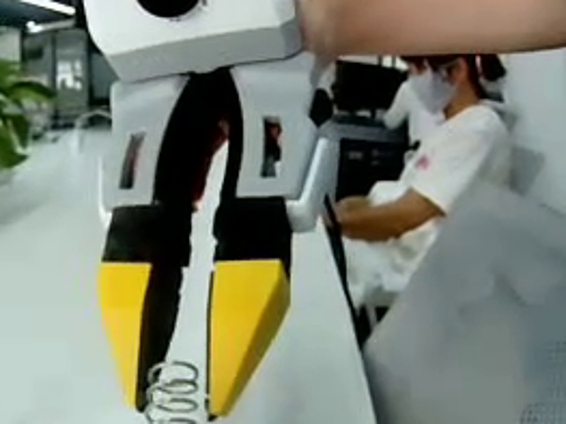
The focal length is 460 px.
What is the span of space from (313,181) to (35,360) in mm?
246

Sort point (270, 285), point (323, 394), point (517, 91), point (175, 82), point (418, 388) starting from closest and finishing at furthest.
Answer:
point (270, 285)
point (175, 82)
point (418, 388)
point (323, 394)
point (517, 91)

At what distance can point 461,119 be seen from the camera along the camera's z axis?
1026 mm

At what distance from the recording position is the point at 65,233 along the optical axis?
1.771 feet

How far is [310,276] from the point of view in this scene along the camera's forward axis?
0.474 meters

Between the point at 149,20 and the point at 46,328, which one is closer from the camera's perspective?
the point at 149,20

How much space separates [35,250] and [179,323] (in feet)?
0.798

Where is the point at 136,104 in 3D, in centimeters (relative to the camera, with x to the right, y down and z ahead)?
(-5.7, -4.5, 17.6)

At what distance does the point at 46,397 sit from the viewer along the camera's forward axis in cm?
24.0

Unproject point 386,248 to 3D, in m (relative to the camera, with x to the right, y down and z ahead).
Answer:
(0.243, 0.077, 1.048)

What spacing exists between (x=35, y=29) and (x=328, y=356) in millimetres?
6024

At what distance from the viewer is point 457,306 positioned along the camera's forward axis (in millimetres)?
269

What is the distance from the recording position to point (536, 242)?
234 millimetres

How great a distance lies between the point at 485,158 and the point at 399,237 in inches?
10.94

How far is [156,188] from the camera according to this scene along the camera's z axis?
159 millimetres

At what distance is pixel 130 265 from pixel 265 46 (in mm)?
94

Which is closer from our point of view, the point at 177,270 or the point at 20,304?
the point at 177,270

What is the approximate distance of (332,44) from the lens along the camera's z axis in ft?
0.825

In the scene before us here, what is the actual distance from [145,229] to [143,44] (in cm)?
7.1

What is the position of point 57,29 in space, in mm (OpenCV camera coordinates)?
(-2678, -2485, 5030)

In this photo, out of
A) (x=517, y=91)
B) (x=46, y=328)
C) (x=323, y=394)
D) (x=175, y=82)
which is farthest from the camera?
(x=517, y=91)

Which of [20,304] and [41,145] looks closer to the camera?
[20,304]

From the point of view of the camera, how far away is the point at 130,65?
16.9 cm
